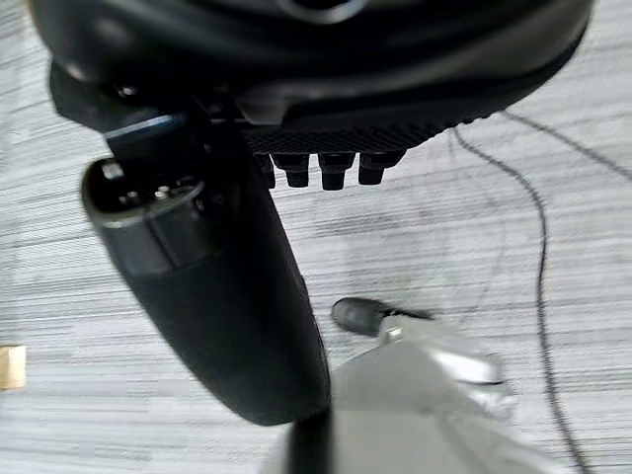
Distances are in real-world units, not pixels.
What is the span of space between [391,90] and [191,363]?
73 millimetres

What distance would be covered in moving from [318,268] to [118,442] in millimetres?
618

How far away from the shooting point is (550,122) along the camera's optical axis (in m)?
0.564

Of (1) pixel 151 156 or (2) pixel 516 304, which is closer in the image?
(1) pixel 151 156

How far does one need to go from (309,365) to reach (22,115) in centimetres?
135.4

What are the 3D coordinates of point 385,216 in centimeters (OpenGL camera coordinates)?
(14.4, 6.2, -61.0)

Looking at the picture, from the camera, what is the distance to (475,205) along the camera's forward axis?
0.575 meters

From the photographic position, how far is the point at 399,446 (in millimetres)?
115

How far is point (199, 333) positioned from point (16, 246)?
1.154 metres

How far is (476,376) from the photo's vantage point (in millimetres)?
319

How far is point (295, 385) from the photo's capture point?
0.267 feet

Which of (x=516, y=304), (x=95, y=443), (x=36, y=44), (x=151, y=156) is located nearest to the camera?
(x=151, y=156)

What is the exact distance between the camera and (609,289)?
0.517m

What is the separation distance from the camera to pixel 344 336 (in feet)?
1.967

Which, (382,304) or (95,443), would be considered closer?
(382,304)

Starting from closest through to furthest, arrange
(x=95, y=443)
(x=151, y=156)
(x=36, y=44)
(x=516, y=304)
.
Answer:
(x=151, y=156) < (x=516, y=304) < (x=95, y=443) < (x=36, y=44)

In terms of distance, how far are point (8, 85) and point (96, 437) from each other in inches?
46.18

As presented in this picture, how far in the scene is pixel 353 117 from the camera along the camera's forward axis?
2.48 inches

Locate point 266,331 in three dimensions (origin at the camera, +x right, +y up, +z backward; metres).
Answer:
(-0.011, -0.020, -0.069)

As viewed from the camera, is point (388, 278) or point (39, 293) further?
point (39, 293)

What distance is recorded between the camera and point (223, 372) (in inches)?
2.79

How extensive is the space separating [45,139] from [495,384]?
4.103 feet

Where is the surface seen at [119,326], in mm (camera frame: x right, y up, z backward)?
(-476, -194, -728)
